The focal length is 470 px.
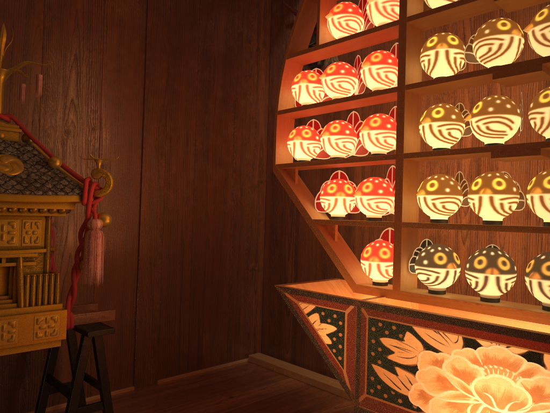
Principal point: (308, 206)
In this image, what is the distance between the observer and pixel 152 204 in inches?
94.4

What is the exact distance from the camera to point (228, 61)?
2.74 metres

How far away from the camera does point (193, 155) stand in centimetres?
258

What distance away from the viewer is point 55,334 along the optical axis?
1618mm

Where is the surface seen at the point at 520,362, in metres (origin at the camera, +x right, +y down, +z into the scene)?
(0.50, 0.37, 1.13)

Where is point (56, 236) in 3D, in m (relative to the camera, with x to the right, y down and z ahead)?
(-1.11, 0.13, 2.09)

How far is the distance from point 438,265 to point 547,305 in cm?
31

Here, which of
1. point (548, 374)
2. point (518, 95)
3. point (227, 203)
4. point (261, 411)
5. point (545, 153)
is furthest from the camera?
point (227, 203)

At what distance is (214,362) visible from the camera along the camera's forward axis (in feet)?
8.79

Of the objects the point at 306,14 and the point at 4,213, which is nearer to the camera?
the point at 4,213

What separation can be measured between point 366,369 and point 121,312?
1380mm

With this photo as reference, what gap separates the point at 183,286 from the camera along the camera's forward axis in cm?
254

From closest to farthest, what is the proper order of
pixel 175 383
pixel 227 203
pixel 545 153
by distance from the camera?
pixel 545 153 < pixel 175 383 < pixel 227 203

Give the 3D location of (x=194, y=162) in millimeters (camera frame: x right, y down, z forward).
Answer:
(-618, -238, 2584)

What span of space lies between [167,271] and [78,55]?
112 cm

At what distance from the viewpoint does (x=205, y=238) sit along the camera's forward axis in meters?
2.63

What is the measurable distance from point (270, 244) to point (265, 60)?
1139mm

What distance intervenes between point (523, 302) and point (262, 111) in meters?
1.83

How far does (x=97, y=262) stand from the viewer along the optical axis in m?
1.63

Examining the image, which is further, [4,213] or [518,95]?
[518,95]

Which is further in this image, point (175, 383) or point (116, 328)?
point (175, 383)

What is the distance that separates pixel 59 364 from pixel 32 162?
994mm

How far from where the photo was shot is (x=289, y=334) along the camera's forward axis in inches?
109
